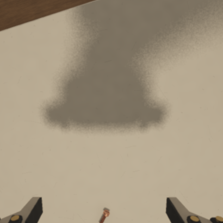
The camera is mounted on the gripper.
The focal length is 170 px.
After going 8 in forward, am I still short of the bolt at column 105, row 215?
no

